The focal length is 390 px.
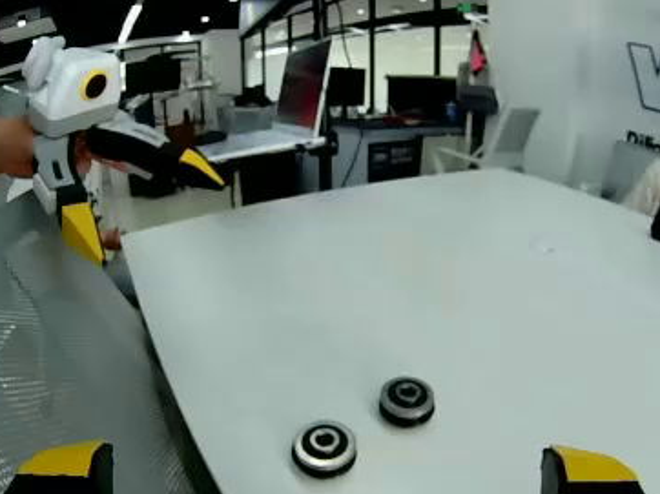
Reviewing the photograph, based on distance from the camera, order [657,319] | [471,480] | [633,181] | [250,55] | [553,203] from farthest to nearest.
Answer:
[250,55], [633,181], [553,203], [657,319], [471,480]

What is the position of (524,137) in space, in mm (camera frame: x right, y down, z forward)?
(1060, -605, 1864)

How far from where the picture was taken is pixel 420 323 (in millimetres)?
396

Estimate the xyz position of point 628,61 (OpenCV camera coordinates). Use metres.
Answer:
(1.836, -1.167, 1.641)

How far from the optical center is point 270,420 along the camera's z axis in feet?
0.89

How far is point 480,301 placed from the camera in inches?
17.21

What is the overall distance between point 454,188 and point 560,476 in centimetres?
91.3

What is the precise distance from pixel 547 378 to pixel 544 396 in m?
0.03

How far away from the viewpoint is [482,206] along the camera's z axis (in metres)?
0.79

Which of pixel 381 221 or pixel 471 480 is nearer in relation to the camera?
pixel 471 480

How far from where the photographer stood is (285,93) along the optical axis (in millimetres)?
992

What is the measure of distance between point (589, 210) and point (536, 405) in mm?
787

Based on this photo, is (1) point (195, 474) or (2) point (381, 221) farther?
(2) point (381, 221)

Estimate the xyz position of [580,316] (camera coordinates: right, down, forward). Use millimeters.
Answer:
(311, 84, 401)

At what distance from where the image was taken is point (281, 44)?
4248 mm

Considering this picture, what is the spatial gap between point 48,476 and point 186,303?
0.37m

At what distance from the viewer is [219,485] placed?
212 mm

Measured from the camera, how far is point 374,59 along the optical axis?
3.77m

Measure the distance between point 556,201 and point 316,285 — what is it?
2.515 ft

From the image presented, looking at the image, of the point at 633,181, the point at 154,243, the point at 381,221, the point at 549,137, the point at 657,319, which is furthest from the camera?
the point at 549,137

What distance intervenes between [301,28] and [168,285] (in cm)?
444.9

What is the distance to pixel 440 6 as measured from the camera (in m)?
3.00

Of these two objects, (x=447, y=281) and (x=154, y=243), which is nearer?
(x=447, y=281)
